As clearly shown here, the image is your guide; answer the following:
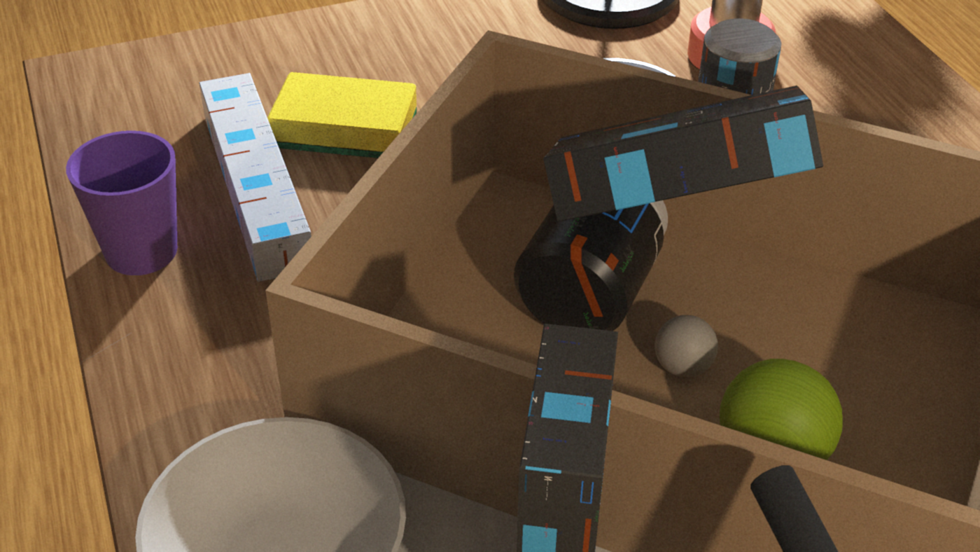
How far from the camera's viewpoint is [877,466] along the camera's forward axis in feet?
2.552

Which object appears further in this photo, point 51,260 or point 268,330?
point 51,260

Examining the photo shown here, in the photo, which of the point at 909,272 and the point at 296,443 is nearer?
the point at 296,443

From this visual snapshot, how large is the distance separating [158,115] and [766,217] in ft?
1.612

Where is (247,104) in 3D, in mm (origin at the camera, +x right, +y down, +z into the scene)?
(-187, -132, 996)

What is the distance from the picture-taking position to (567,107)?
92.1 cm

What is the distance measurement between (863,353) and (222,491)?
41.9cm

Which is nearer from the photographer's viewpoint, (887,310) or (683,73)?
(887,310)

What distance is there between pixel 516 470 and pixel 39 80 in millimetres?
598

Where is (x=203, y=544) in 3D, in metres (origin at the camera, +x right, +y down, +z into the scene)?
(-0.162, 0.151, 0.727)

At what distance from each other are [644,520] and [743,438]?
0.092 meters

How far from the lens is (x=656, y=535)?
707 mm

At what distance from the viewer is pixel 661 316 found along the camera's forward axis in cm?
87.2

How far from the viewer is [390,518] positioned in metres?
0.716

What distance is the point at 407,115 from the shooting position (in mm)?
1011

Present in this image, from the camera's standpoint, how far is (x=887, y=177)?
2.776 ft

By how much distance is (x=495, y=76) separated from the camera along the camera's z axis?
93.0cm
